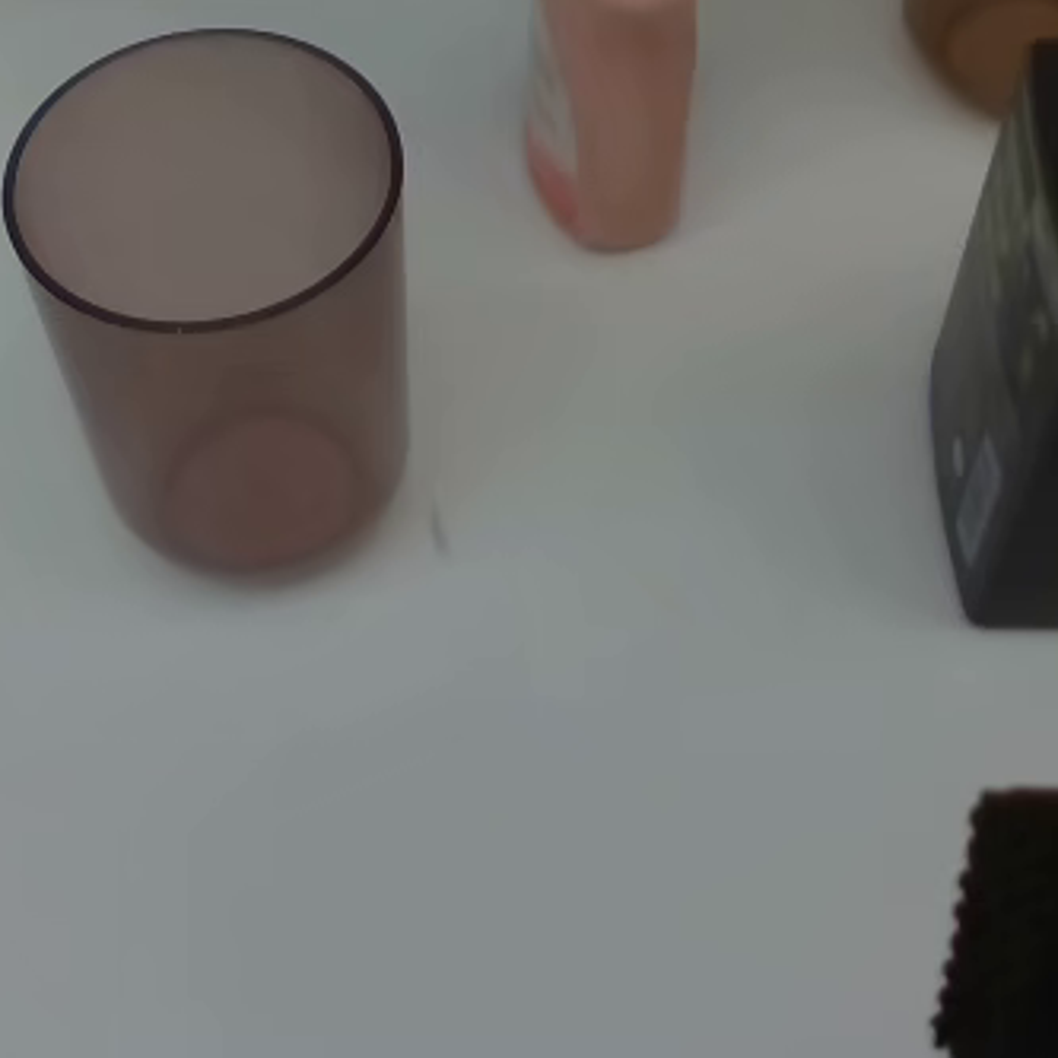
If you measured the translucent brownish-pink cup at (204, 182) with a tape, what would you get along its longest side, in m? Reply in plain English.
The longest visible dimension of the translucent brownish-pink cup at (204, 182) is 0.111 m.
the translucent brownish-pink cup at (204, 182) how wide
Measure in m. Reply in plain English.
To grasp the translucent brownish-pink cup at (204, 182), the gripper must open about 0.067 m.
How far into the scene is the translucent brownish-pink cup at (204, 182), counting from the camera, in m? Reply in plain English.
The z-distance from the camera to the translucent brownish-pink cup at (204, 182) is 0.382 m.
